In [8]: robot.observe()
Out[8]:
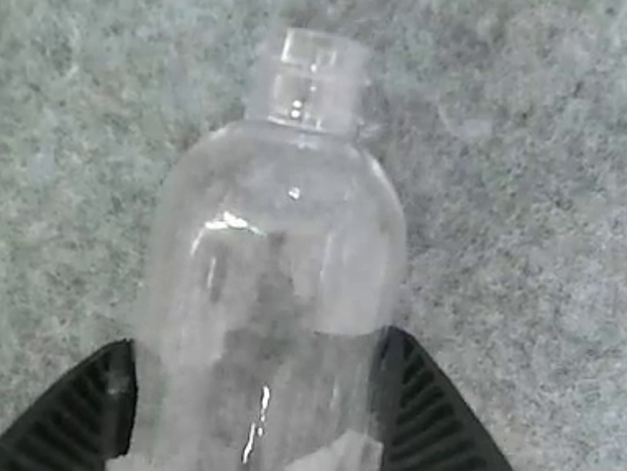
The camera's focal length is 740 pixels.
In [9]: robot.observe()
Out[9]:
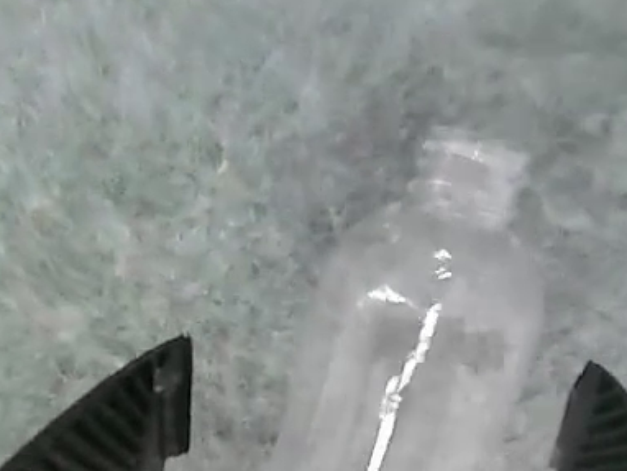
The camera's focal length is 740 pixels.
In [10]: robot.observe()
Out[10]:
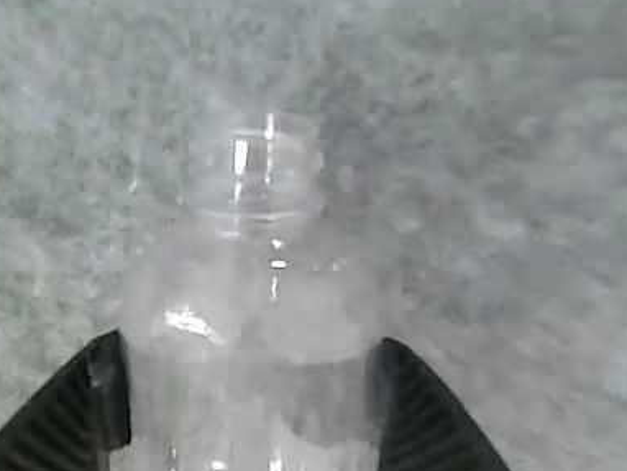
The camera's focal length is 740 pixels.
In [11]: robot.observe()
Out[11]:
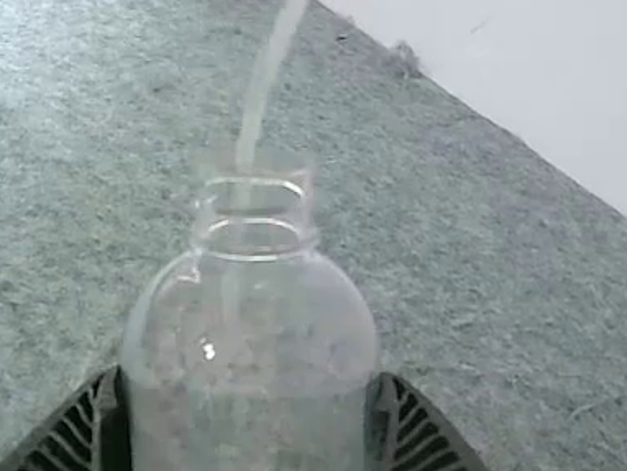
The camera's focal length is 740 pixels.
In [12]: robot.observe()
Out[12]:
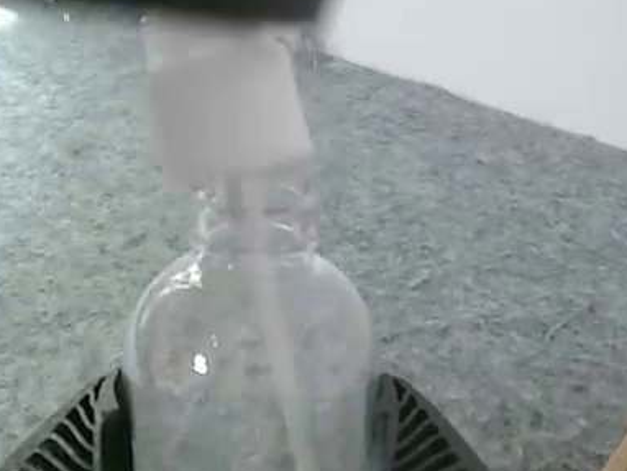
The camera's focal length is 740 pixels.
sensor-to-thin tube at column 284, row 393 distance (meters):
0.127
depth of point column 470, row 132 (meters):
0.501
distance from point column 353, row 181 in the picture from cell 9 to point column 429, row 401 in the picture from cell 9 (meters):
0.057
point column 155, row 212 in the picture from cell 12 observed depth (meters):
0.399
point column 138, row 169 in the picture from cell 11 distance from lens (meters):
0.345
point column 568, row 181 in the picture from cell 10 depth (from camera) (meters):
0.150
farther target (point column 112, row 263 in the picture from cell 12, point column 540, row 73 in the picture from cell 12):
point column 540, row 73 in the picture from cell 12
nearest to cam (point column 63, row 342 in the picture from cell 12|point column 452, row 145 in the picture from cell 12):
point column 63, row 342 in the picture from cell 12
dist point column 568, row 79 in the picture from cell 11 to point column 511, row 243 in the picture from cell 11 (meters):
0.121
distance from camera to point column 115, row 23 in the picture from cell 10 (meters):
0.133
